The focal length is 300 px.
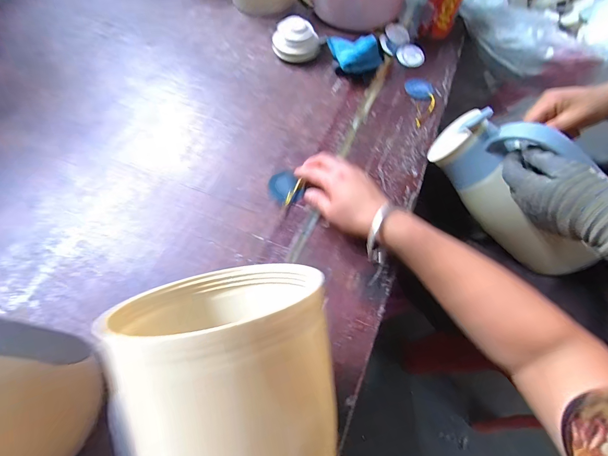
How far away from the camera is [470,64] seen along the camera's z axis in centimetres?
70.0

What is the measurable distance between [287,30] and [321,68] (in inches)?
3.46

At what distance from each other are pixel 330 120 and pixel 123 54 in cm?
43.3

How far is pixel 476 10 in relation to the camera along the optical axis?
58.7cm

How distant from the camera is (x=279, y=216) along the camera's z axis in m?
0.421

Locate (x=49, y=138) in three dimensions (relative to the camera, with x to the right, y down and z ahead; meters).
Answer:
(-0.415, -0.146, 0.496)

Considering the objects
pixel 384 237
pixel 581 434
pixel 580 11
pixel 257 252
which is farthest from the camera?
pixel 580 11

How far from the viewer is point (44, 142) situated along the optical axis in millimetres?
492

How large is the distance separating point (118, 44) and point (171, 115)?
0.791 feet

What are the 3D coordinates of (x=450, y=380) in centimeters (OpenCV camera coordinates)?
(49.3, 51.1, 101.2)

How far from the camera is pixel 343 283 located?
0.379 metres

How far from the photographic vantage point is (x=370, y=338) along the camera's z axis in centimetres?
34.4

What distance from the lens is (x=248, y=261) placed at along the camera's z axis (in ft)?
1.267

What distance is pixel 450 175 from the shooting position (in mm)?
454

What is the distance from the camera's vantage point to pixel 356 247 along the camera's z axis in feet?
1.320

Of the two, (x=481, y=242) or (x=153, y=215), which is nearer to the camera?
(x=153, y=215)

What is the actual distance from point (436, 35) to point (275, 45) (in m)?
0.334

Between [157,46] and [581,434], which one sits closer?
[581,434]

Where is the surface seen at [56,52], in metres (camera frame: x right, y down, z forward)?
(-0.474, -0.336, 0.582)

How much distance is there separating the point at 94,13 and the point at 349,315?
0.805 meters

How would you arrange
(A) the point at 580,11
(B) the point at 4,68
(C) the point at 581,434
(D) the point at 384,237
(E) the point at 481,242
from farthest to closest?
(A) the point at 580,11 > (B) the point at 4,68 > (E) the point at 481,242 > (D) the point at 384,237 > (C) the point at 581,434

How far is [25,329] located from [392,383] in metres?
0.983

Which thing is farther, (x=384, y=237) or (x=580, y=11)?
(x=580, y=11)
